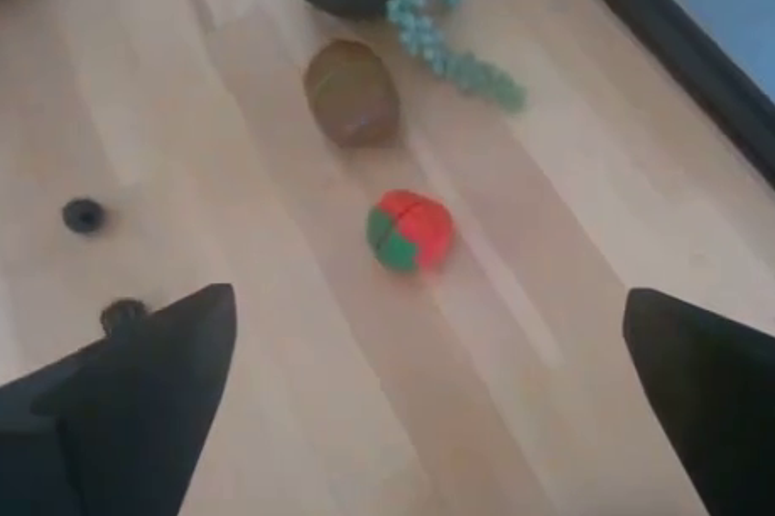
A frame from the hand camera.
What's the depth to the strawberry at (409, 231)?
28.5 centimetres.
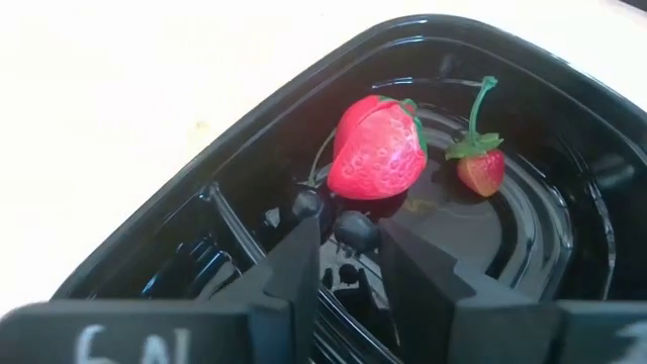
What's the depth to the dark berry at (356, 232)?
13.0 centimetres.
